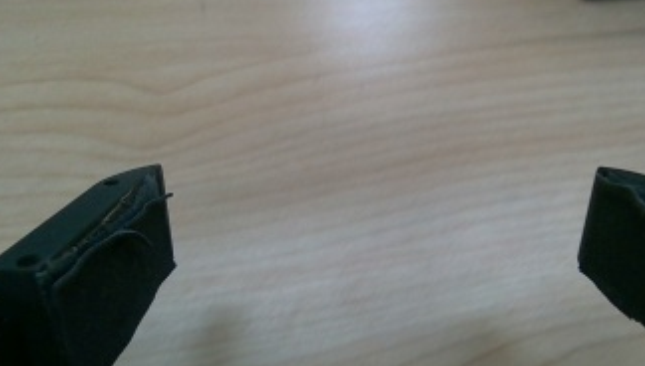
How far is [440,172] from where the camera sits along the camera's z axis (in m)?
0.142

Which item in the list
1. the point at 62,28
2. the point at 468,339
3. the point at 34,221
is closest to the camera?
the point at 468,339

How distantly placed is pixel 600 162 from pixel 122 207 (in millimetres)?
146

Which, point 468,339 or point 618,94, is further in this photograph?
point 618,94

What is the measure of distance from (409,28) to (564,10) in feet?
0.233

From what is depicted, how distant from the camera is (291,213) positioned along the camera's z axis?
13.5 cm

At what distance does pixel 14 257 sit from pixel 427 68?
0.479 ft

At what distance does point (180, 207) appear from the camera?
0.450ft

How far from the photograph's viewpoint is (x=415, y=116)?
154mm

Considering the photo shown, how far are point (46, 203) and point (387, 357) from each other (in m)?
0.114

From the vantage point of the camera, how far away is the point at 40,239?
0.215ft

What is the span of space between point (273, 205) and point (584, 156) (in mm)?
106

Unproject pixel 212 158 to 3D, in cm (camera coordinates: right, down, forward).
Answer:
(-3.7, -0.8, 14.7)

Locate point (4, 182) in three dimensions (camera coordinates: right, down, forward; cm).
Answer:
(-10.4, 0.0, 14.3)

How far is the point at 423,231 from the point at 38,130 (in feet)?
0.451

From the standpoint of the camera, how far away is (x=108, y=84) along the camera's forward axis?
16.5cm

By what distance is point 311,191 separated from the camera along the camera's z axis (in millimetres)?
139

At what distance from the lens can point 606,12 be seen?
18.4 centimetres

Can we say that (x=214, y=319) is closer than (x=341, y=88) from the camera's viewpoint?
Yes

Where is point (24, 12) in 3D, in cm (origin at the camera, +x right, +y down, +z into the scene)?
(-13.0, -7.4, 18.8)

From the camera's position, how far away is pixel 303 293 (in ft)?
0.401

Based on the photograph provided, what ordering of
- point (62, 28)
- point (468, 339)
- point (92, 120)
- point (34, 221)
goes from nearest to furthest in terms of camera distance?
point (468, 339)
point (34, 221)
point (92, 120)
point (62, 28)

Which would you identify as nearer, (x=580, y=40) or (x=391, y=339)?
(x=391, y=339)
